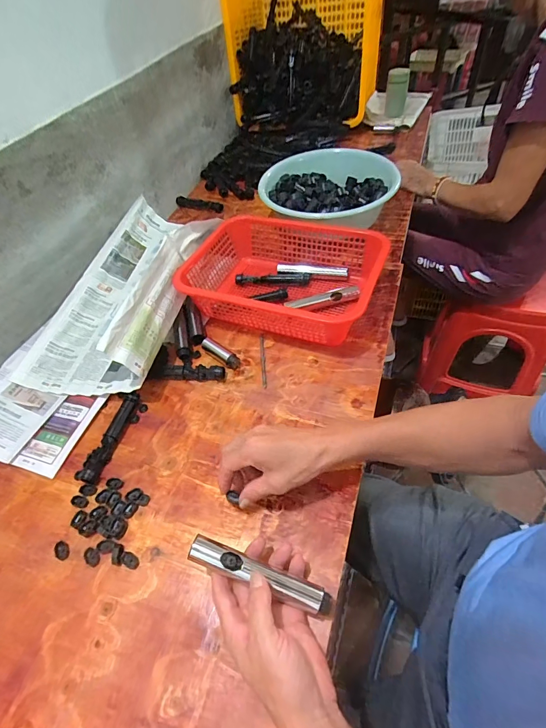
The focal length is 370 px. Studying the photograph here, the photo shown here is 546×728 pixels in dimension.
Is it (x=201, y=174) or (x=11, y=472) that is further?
(x=201, y=174)

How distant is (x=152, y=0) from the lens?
1080mm

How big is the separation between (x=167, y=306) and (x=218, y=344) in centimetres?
10.4

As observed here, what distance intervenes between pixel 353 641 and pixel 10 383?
0.912m

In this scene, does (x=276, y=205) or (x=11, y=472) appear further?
(x=276, y=205)

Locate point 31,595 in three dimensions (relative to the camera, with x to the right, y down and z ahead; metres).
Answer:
(-0.280, 0.268, 0.424)

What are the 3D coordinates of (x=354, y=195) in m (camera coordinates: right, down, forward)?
(0.175, -0.358, 0.781)

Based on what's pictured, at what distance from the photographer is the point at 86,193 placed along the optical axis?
71.4 centimetres

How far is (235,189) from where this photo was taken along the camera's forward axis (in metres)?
0.982

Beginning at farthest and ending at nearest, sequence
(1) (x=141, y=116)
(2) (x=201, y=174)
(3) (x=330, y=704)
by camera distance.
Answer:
(2) (x=201, y=174), (1) (x=141, y=116), (3) (x=330, y=704)

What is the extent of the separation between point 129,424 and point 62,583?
0.212m

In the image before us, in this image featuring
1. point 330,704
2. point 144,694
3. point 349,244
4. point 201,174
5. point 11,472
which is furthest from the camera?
point 201,174

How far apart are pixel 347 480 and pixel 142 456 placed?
0.287m

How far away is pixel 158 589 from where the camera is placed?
413mm

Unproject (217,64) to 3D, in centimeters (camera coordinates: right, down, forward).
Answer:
(-15.7, -83.8, 102.7)

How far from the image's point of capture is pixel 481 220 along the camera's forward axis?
0.794 meters

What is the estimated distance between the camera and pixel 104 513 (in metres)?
0.470

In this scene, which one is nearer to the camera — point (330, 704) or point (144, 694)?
point (330, 704)

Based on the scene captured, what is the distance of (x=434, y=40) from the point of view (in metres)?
2.108

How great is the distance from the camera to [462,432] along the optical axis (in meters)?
0.406

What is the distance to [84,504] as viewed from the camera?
483mm

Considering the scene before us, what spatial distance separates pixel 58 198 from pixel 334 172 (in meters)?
0.590

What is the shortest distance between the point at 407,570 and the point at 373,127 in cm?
115.3
